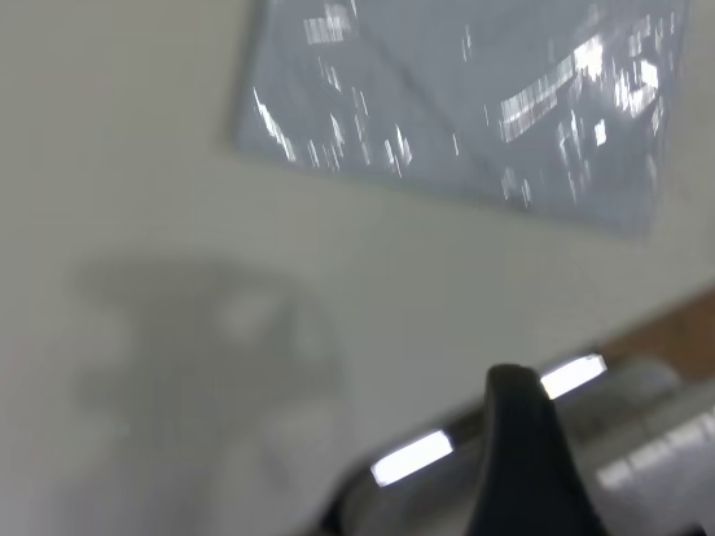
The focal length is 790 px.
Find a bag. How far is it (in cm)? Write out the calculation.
Location: (465, 62)
Edges: (256, 4), (673, 88)
Apparent size = sqrt((673 - 256)**2 + (88 - 4)**2) = 425 px
Real size ~ 30.9 cm
Distance from the camera = focal length * real size / apparent size = 790 * 30.9 / 425 = 57.4 cm
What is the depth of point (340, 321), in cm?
54.3
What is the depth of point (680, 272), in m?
0.591
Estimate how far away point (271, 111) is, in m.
0.538
